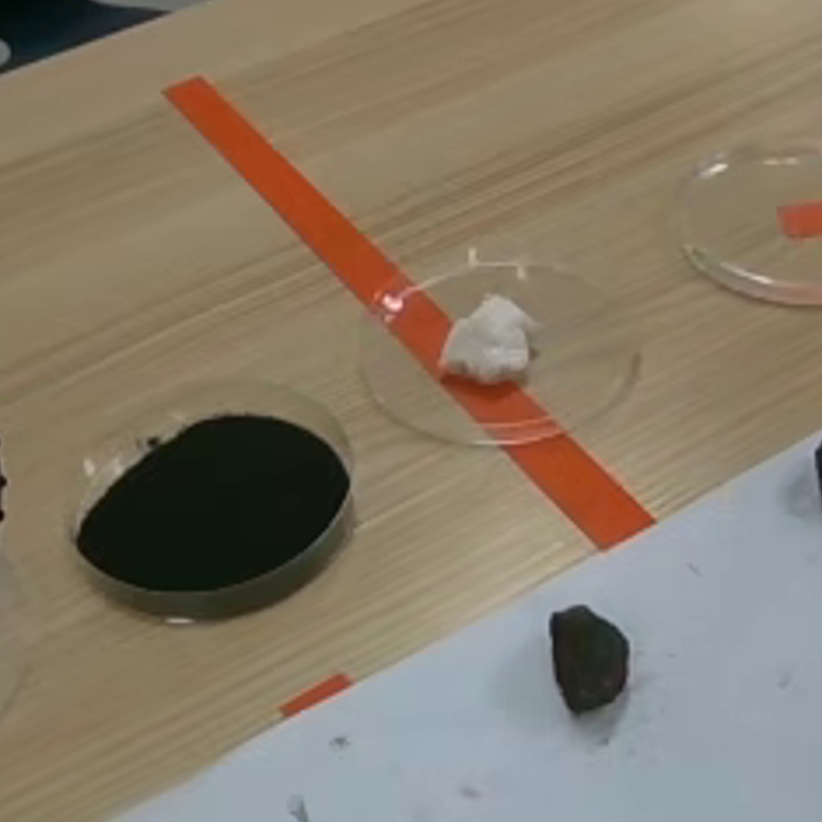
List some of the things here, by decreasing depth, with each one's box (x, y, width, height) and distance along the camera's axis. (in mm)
- petri dish: [357, 248, 283, 200]; 454 mm
- white chunk: [441, 294, 94, 91]; 442 mm
- petri dish: [66, 381, 287, 242]; 416 mm
- black powder: [77, 413, 273, 182]; 416 mm
- dark brown rock: [549, 605, 81, 109]; 349 mm

